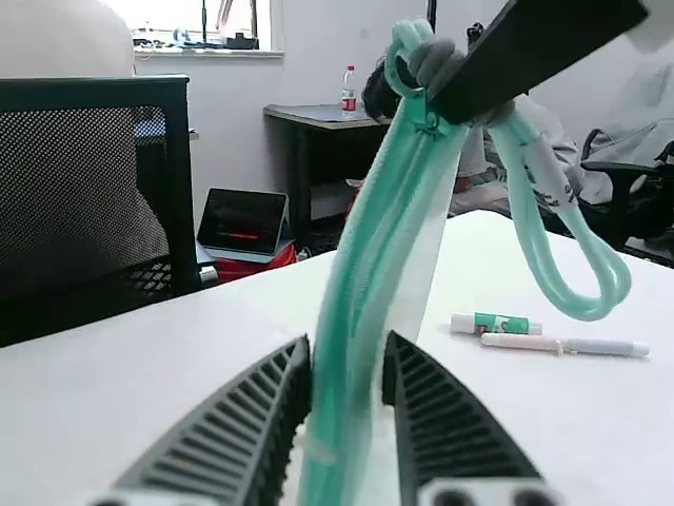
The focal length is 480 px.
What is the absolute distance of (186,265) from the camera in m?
0.636

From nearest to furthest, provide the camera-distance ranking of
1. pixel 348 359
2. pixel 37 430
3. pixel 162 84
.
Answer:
1. pixel 348 359
2. pixel 37 430
3. pixel 162 84

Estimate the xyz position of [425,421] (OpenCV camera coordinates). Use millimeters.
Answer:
(21, 36, 100)

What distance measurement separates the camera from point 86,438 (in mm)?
288

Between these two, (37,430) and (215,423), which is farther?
(37,430)

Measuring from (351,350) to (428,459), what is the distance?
0.044 metres

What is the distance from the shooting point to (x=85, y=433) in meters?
0.290

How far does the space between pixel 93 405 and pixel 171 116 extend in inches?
14.84

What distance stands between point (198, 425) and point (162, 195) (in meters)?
0.552

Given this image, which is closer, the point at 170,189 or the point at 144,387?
the point at 144,387

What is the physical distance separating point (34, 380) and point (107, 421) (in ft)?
0.239

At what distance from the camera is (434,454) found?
0.299 ft

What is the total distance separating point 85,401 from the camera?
0.312 metres

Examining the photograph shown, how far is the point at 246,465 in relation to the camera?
0.089 m

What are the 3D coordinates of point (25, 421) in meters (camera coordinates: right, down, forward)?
(-0.187, 0.108, 0.298)

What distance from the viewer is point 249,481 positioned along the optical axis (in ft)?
0.283

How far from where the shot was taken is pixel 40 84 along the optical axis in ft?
1.675
